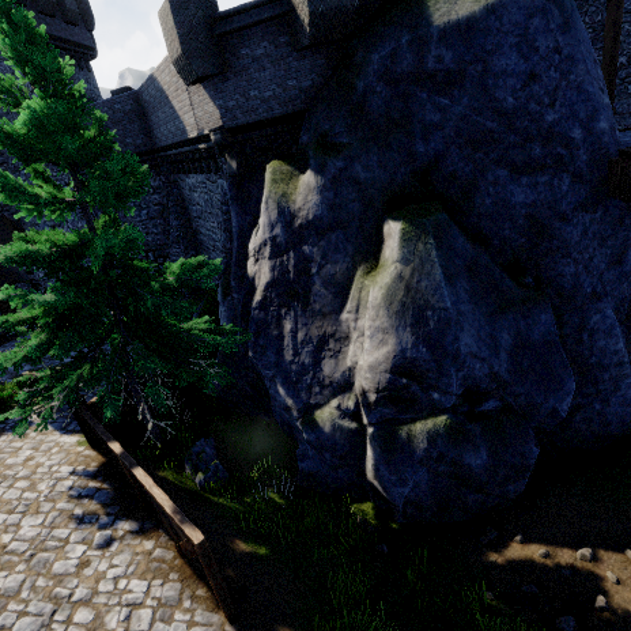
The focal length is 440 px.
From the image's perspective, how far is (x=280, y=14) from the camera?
421 inches

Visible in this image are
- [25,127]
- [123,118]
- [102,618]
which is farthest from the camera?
[123,118]

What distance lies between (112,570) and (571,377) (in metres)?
9.97

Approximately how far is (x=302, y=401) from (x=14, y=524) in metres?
6.59

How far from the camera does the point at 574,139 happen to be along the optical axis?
10181 millimetres

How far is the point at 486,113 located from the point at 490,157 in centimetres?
96

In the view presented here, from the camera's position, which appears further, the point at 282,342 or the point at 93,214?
the point at 93,214

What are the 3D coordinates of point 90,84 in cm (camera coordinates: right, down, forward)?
(-1411, -1437, 2701)

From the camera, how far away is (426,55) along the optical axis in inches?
410

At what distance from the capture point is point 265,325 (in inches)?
446

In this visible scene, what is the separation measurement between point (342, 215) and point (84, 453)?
858 centimetres

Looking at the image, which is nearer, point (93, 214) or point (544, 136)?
point (544, 136)

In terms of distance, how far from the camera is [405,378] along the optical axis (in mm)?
9188

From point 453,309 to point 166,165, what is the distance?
1806cm

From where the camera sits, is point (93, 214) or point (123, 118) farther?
point (93, 214)

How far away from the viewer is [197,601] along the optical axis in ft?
23.2

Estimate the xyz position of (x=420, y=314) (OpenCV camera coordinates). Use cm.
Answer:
(215, 0, 911)

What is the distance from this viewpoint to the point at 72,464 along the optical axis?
393 inches

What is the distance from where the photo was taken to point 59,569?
7.48m

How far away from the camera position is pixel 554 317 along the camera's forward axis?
989cm

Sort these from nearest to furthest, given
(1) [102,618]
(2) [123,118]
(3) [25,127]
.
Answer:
(1) [102,618], (3) [25,127], (2) [123,118]

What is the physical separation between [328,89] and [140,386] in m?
9.42

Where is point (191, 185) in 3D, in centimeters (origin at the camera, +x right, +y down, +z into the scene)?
(-564, -582, 1954)
